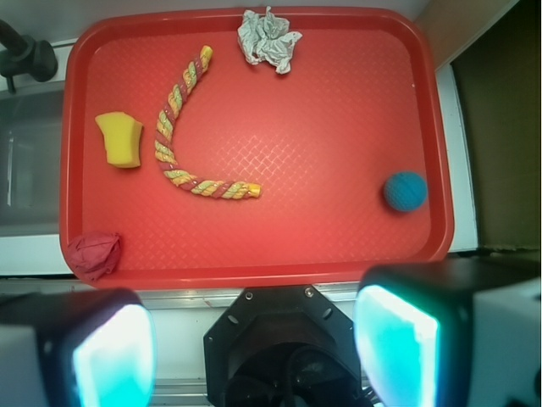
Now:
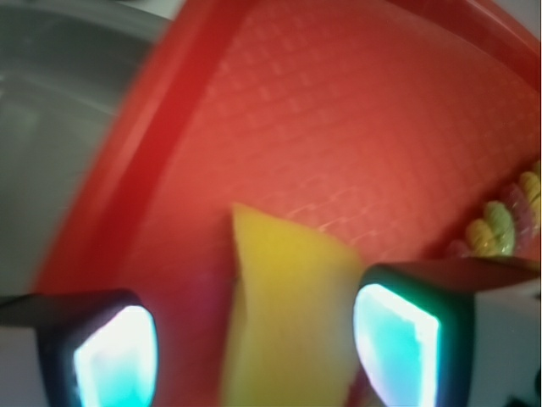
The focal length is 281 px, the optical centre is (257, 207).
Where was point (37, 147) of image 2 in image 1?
[37, 147]
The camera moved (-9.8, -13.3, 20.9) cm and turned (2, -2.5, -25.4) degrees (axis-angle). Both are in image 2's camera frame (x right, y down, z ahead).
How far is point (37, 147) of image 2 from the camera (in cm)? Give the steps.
In image 1: (37, 147)
Lens distortion: too large to triangulate
Estimated depth ~ 10.8 cm
